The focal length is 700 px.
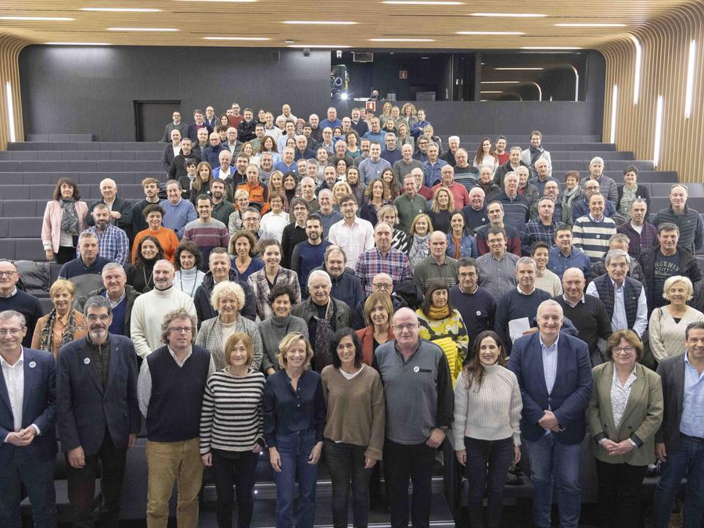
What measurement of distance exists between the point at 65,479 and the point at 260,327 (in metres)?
1.52

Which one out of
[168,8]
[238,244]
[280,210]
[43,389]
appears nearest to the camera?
[43,389]

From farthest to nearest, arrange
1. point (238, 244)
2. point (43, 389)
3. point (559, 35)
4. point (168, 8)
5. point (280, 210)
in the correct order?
point (559, 35), point (168, 8), point (280, 210), point (238, 244), point (43, 389)

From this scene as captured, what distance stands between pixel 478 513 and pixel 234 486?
142 centimetres

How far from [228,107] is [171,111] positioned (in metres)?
1.12

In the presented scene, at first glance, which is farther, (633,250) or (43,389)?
(633,250)

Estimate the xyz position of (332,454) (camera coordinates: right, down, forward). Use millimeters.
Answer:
(-103, 979, 3627)

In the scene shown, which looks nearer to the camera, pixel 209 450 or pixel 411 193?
pixel 209 450

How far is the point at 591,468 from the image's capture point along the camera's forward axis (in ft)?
13.6

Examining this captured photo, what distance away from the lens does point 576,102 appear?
1351 centimetres

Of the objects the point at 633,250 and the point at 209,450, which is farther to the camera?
the point at 633,250

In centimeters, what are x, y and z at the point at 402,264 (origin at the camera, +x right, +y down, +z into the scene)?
(35, 1, 490)

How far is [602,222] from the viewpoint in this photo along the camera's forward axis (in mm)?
5667

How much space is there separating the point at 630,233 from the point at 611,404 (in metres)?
2.34

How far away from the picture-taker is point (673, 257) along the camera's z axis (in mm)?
5100

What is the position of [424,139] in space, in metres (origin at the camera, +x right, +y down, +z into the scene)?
(0.88, -1.51, 8.53)

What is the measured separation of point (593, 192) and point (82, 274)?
13.7ft

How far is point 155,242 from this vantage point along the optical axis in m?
4.89

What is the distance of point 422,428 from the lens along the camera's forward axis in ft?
11.7

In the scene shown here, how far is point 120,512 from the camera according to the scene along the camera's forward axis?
12.9 feet

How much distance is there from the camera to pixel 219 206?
611 cm

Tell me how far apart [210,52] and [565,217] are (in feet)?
29.9

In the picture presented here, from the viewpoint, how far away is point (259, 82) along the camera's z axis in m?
13.4
